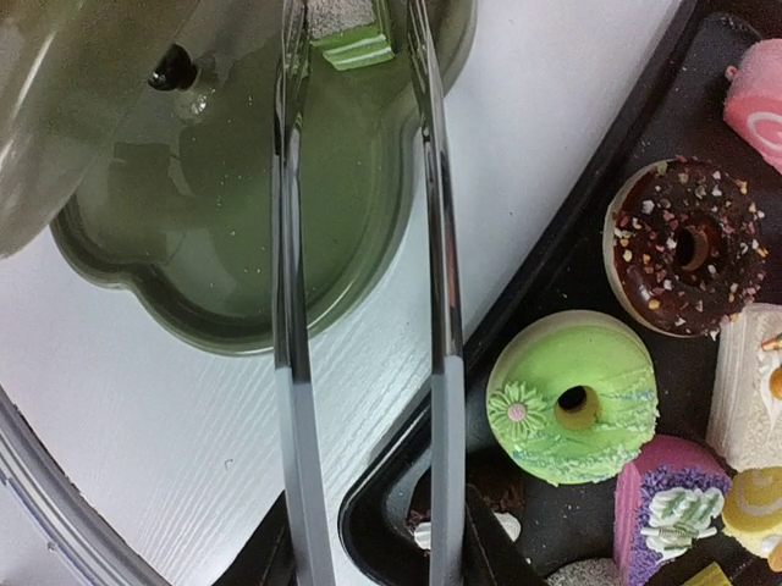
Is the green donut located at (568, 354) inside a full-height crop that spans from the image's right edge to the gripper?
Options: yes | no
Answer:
yes
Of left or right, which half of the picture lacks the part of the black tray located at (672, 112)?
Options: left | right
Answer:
left
